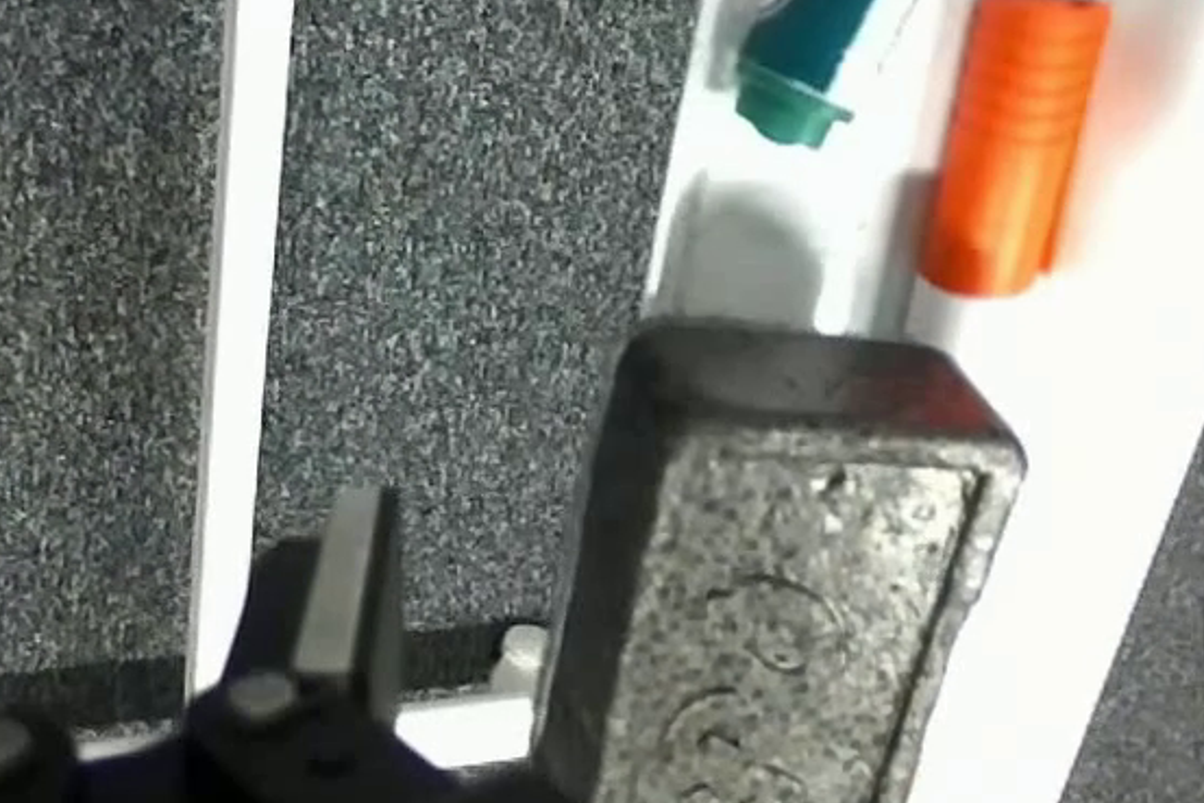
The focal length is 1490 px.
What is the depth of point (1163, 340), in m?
0.221
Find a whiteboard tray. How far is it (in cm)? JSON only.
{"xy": [1120, 445], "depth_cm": 22.9}
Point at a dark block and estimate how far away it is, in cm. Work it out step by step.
Position in the image: (780, 632)
Edge pixels: (577, 530), (942, 662)
Size in the image = sqrt((942 - 577)^2 + (662 - 530)^2) = 388 px
Physical size: about 5.3 cm
Distance from the camera = focal length * physical size / size in the image = 1490 * 5.3 / 388 = 20.4 cm
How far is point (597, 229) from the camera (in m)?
1.131
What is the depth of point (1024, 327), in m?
0.227
